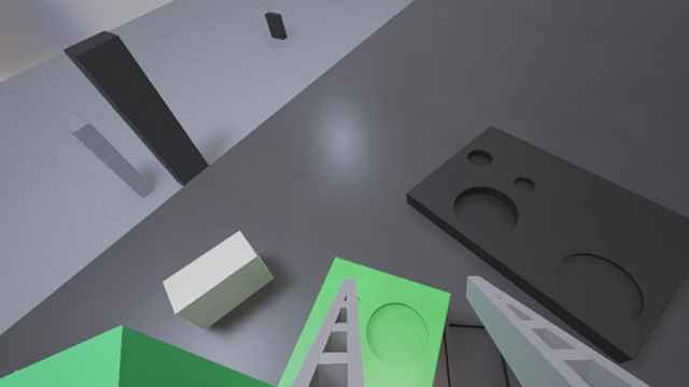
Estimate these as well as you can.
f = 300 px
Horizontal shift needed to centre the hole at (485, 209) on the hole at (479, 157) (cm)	6.6
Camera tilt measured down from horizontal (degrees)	51
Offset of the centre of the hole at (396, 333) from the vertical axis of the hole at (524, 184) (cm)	18.8
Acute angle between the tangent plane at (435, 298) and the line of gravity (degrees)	90
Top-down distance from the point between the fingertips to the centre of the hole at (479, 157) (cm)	20.6
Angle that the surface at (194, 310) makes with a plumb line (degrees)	0
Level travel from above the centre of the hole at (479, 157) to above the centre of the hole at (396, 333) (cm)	20.1
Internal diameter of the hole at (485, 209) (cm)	5.5
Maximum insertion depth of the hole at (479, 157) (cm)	0.9
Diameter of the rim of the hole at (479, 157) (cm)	2.4
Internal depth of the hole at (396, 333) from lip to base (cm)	0.5
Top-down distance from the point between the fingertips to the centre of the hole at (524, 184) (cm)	19.1
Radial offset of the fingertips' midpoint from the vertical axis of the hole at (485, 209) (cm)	14.5
